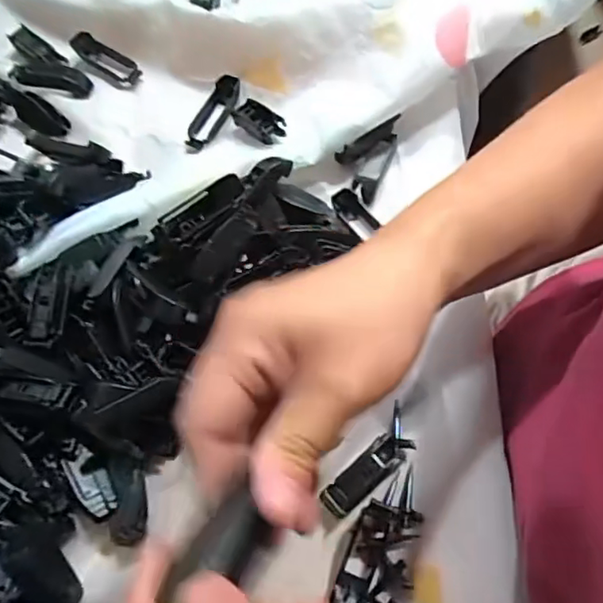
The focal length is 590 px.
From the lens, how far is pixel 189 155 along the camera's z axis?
15.45 inches

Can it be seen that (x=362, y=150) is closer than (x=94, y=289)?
No

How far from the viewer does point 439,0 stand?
35.7cm

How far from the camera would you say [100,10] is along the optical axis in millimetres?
420

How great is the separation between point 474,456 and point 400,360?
139mm

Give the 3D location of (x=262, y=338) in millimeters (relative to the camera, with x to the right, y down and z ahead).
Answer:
(-13, 12, 190)

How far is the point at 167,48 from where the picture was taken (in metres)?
0.42

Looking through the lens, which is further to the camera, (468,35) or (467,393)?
(468,35)

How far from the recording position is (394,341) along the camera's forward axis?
19.7cm

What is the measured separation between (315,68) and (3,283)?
234mm

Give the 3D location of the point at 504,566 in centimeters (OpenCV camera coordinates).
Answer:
(10.0, 13.1, 28.9)

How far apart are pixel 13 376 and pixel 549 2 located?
39.0 centimetres

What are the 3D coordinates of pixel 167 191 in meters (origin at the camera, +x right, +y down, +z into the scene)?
(-0.082, -0.067, 0.355)

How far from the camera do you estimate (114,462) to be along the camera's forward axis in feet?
1.01

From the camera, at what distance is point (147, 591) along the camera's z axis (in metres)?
0.17

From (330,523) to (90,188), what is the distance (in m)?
0.25

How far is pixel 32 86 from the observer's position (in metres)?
0.41

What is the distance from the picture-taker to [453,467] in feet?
1.01

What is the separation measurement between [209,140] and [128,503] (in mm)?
234

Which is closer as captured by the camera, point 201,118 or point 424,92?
point 424,92

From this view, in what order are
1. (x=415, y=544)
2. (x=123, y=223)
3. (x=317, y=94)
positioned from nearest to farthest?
(x=415, y=544) → (x=123, y=223) → (x=317, y=94)

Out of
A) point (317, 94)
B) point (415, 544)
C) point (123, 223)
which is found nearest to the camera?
point (415, 544)

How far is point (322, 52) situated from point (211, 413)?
27.9 cm
